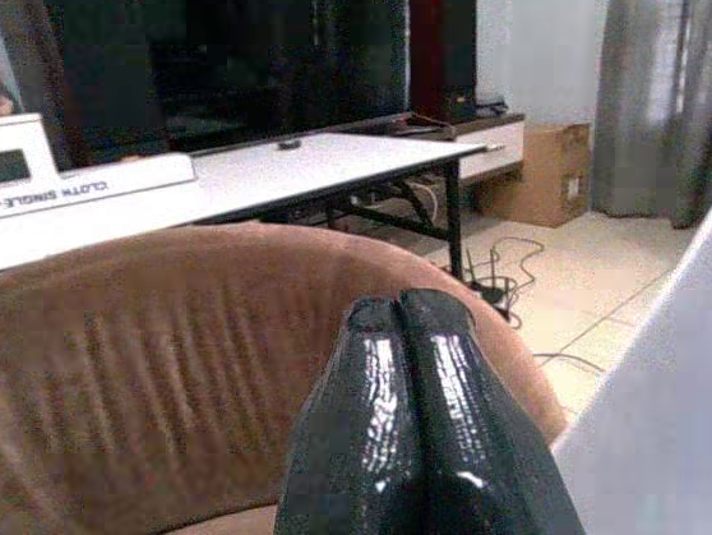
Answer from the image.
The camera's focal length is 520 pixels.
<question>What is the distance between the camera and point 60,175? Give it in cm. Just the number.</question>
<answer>111.5</answer>
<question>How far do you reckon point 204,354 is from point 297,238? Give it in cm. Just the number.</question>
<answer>20.5</answer>
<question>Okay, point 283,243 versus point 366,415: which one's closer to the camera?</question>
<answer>point 366,415</answer>
